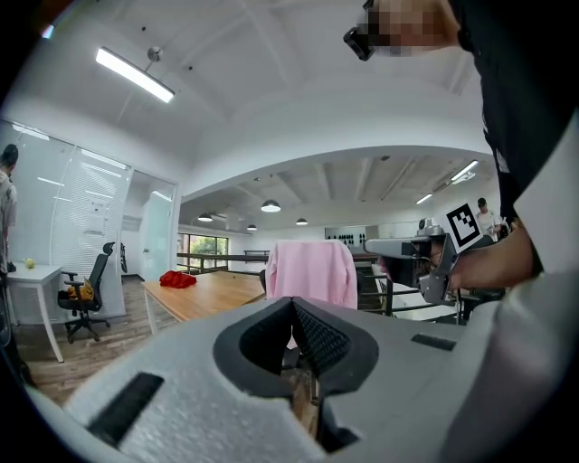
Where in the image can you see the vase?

not found

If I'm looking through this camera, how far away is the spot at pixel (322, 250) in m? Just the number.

0.53

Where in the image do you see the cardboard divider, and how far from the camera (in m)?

no cardboard divider in this image

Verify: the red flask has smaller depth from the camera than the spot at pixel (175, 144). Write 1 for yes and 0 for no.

not visible

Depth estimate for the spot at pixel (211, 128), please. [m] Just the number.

2.39

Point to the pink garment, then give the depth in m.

(312, 270), 0.52m

